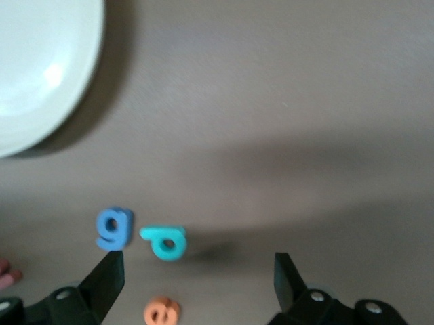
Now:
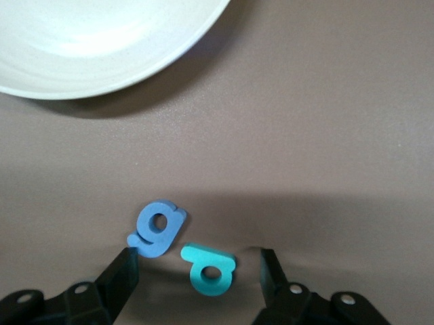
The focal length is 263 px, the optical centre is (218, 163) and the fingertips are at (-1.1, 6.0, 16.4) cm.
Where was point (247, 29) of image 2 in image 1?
[135, 42]
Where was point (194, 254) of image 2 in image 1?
[149, 233]
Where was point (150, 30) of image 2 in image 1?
[62, 74]
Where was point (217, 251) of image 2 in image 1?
[164, 226]
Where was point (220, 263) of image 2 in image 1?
[171, 234]
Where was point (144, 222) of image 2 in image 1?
[102, 228]
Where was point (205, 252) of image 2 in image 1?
[156, 229]
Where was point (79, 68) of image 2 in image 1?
[25, 121]
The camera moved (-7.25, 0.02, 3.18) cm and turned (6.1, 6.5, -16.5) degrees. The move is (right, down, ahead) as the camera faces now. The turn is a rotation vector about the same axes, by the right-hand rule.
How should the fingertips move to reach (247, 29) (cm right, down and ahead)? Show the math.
In image 1: (135, 42)
Lens distortion: small
With the camera's turn undone = (135, 42) rotated by (-6.1, -6.5, 16.5) degrees = (140, 48)
Shift in x = 140 − 247 = -107 px
Pixels from centre = 140 − 218 = -78 px
Depth = (focal length × move right − pixels from centre × move ahead) ÷ shift = (263 × (-7.25) − (-78) × 3.18) ÷ (-107) = (-1906.75 − (-248.04)) ÷ (-107) = -1658.71 ÷ (-107) = 15.5 cm
Right of the camera = (x − centre x) × depth ÷ focal length = (247 − 218) × 15.5 ÷ 263 = 1.7 cm
Down from the camera = (y − centre y) × depth ÷ focal length = (29 − 163) × 15.5 ÷ 263 = -7.9 cm
Offset = (right, down, depth) − fingertips = (1.7, -7.9, 15.5) − (-1.1, 6.0, 16.4) = (2.8, -13.9, -0.9) cm
Is that point where the fingertips would close? no
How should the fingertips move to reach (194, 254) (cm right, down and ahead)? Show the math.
In image 1: (149, 233)
Lens distortion: small
With the camera's turn undone = (149, 233) rotated by (-6.1, -6.5, 16.5) degrees = (91, 238)
Shift in x = 91 − 194 = -103 px
Pixels from centre = 91 − 218 = -127 px
Depth = (focal length × move right − pixels from centre × move ahead) ÷ shift = (263 × (-7.25) − (-127) × 3.18) ÷ (-103) = (-1906.75 − (-403.86)) ÷ (-103) = -1502.89 ÷ (-103) = 14.6 cm
Right of the camera = (x − centre x) × depth ÷ focal length = (194 − 218) × 14.6 ÷ 263 = -1.3 cm
Down from the camera = (y − centre y) × depth ÷ focal length = (254 − 163) × 14.6 ÷ 263 = 5.1 cm
Offset = (right, down, depth) − fingertips = (-1.3, 5.1, 14.6) − (-1.1, 6.0, 16.4) = (-0.2, -0.9, -1.8) cm
Is that point where the fingertips would close? maybe
